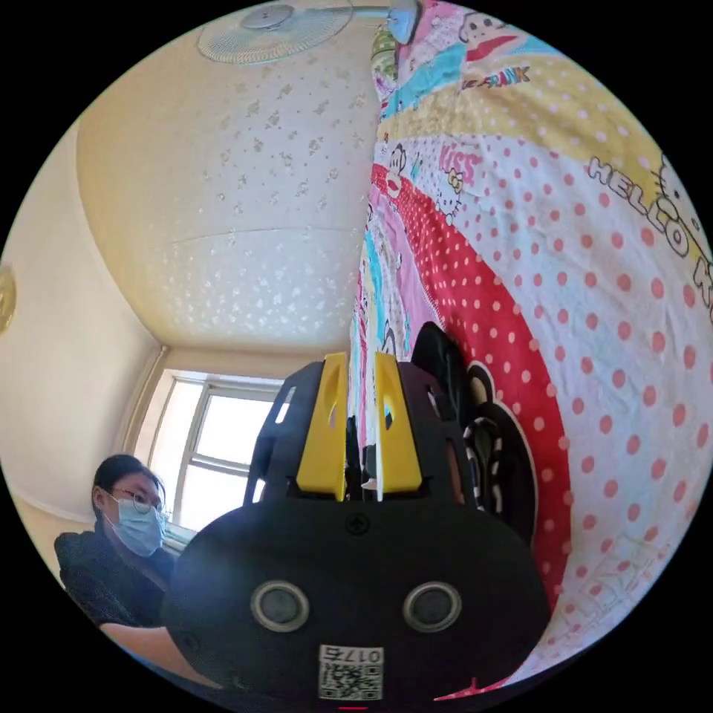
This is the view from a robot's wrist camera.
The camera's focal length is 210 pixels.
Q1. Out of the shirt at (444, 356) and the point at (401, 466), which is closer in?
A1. The point at (401, 466) is the nearer one.

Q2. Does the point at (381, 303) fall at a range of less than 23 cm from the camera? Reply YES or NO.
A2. NO

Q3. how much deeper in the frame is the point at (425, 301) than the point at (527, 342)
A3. Looks like 15.6 cm.

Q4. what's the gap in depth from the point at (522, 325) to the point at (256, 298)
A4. It's 122.9 cm deeper.

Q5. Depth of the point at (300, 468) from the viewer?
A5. 6.3 cm.

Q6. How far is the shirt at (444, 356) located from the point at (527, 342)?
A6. Looks like 8.1 cm.

